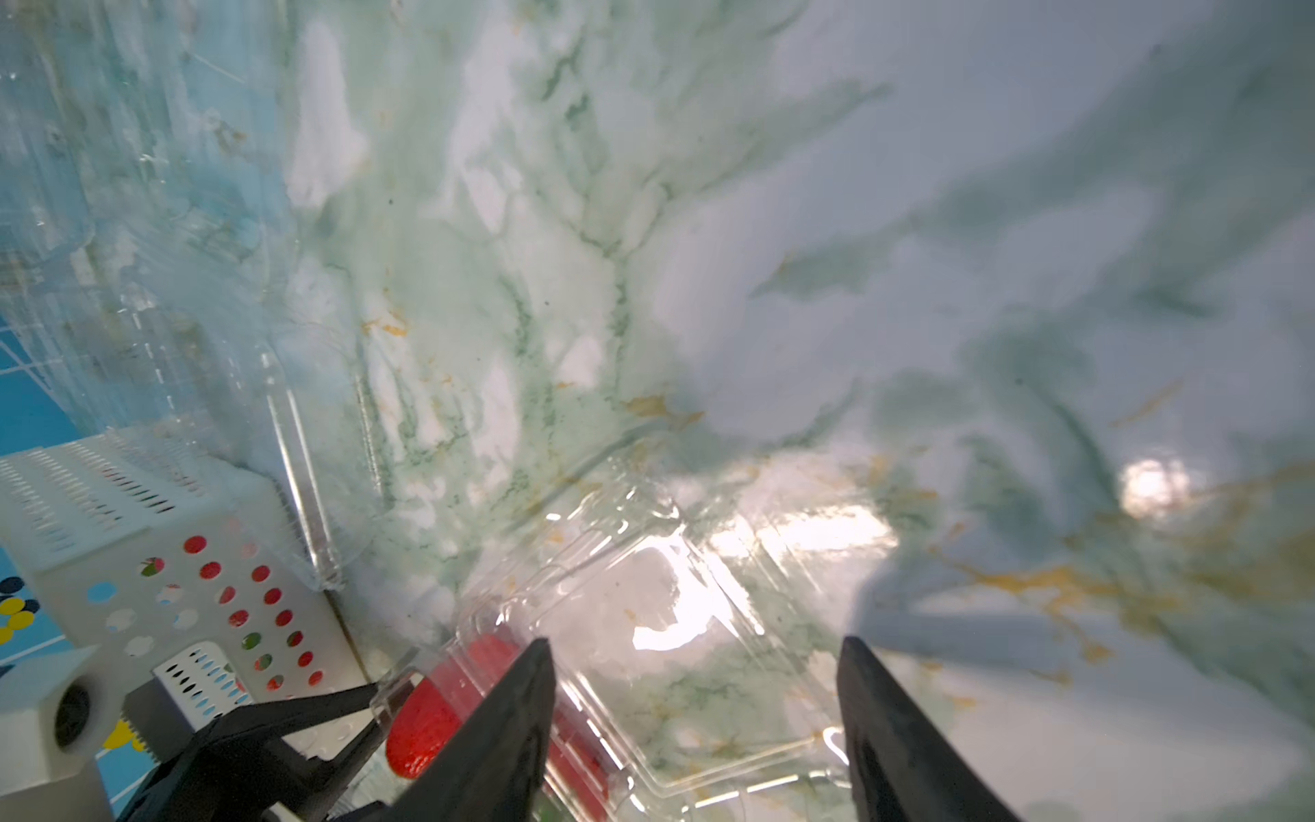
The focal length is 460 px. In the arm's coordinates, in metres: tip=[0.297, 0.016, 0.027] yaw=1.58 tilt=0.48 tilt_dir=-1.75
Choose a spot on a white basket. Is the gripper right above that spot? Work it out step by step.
White basket: at (139, 560)
Going straight down, the gripper lands at: (719, 597)
Offset right in the image ≈ -0.264 m
Offset up in the image ≈ -0.058 m (as if seen from straight overhead; perspective puts the point's pixel above the landing spot)
Image right, in the arm's axes = (cos(yaw), sin(yaw)) = (cos(1.58), sin(1.58)) = (-0.009, 1.000)
Image up, in the arm's axes = (-sin(yaw), cos(yaw)) = (-1.000, -0.009)
Move = offset right × image right + offset up × image up = -0.264 × (-0.009, 1.000) + (-0.058) × (-1.000, -0.009) = (0.060, -0.263) m
Target = tip + move = (0.297, 0.016) + (0.060, -0.263) = (0.357, -0.247) m
Length of the move = √(0.060² + (-0.263)²) = 0.270 m
Lined up (within 0.02 m)? 0.270 ≥ 0.02, so no
